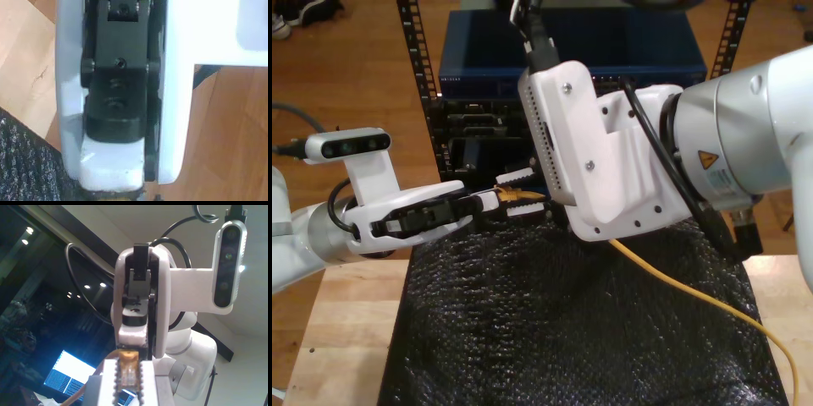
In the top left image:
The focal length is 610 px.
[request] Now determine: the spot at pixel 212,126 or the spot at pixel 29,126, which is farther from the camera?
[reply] the spot at pixel 212,126
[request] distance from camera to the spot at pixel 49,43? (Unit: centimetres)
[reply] 72.2 centimeters
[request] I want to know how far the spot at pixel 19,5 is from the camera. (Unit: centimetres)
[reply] 69.7 centimeters
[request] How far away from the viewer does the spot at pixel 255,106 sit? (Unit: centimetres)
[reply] 252.5 centimeters
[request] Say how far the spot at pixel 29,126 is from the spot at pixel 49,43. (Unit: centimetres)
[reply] 10.5 centimeters
